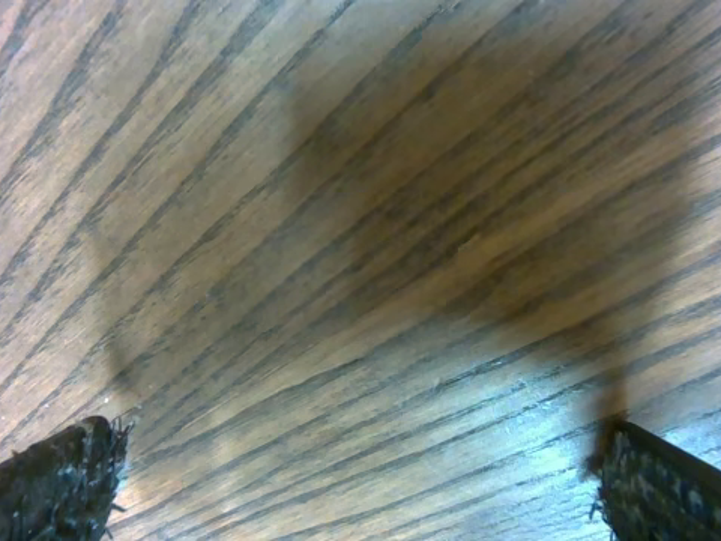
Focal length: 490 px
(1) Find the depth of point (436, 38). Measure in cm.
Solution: 7.3 centimetres
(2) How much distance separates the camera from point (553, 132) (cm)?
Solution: 7.6 centimetres
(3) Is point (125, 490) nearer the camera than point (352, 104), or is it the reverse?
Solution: point (352, 104)
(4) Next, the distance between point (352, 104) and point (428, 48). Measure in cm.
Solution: 1.5 centimetres
